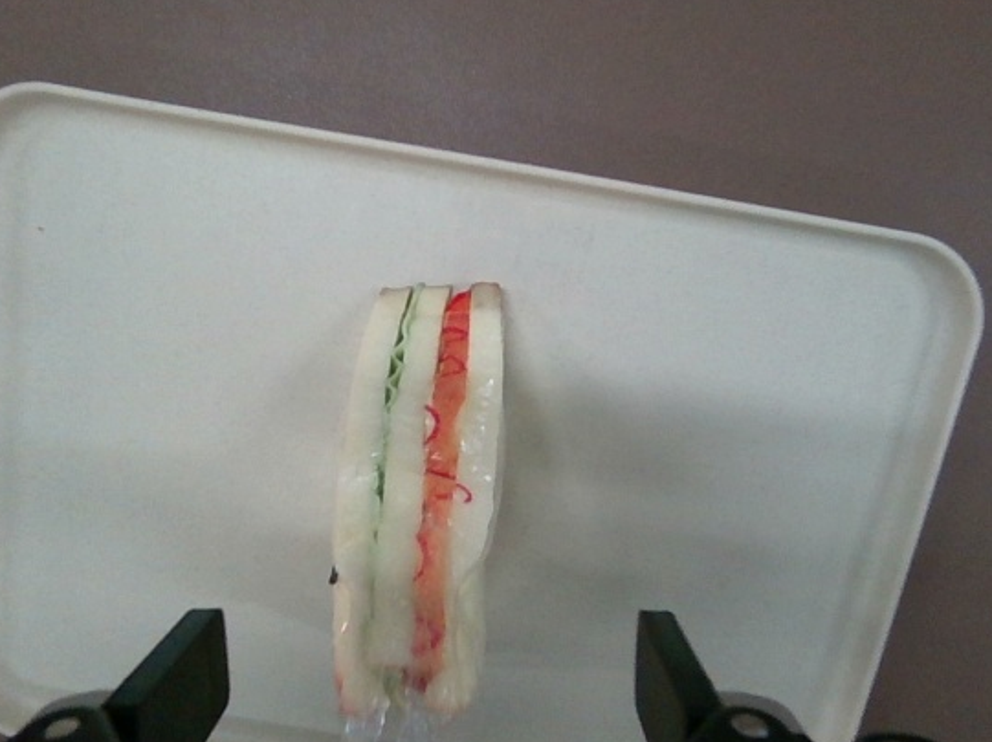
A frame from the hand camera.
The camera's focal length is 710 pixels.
**Question:** Which is more near to the fingers, the tray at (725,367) or the sandwich? Use a full sentence.
**Answer:** Between the tray and the sandwich, the end effector is closest to the sandwich.

